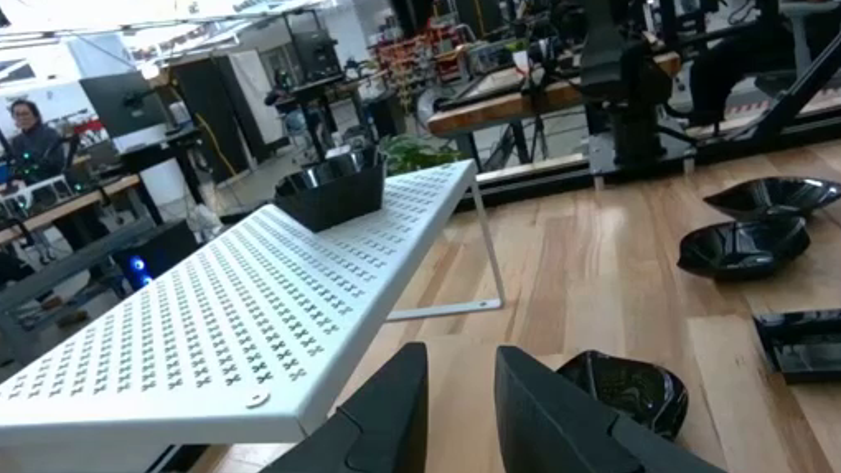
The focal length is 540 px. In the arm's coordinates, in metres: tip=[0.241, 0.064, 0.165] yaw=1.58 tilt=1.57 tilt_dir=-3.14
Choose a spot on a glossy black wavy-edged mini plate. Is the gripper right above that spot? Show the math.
Glossy black wavy-edged mini plate: pixel (734, 251)
Going straight down, the gripper lands: below the picture
Error right in the picture ≈ 0.212 m
Error up in the picture ≈ 0.311 m
Picture right, in the arm's axes = (cos(yaw), sin(yaw)) = (cos(1.58), sin(1.58)) = (-0.009, 1.000)
Picture up, in the arm's axes = (-sin(yaw), cos(yaw)) = (-1.000, -0.009)
Move = error right × picture right + error up × picture up = 0.212 × (-0.009, 1.000) + 0.311 × (-1.000, -0.009) = (-0.313, 0.209) m
Target = tip + move = (0.241, 0.064) + (-0.313, 0.209) = (-0.072, 0.273) m
Length of the move = √((-0.313)² + 0.209²) = 0.376 m
Lined up (within 0.02 m)? 0.376 ≥ 0.02, so no
